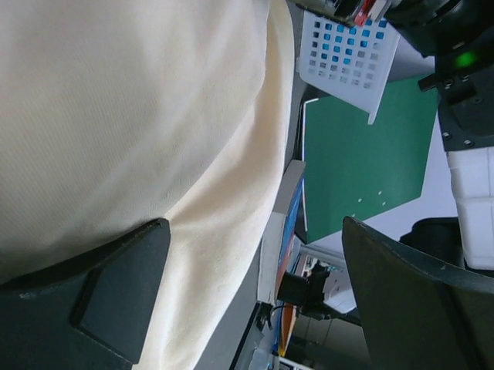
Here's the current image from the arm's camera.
Question: Measured against the cloth at 144,108, does the basket at 343,61 sit left or right in the frame?
Answer: right

Question: Would carrying the cloth at 144,108 to the basket at 343,61 move it farther from the camera or closer to the camera?
Answer: farther

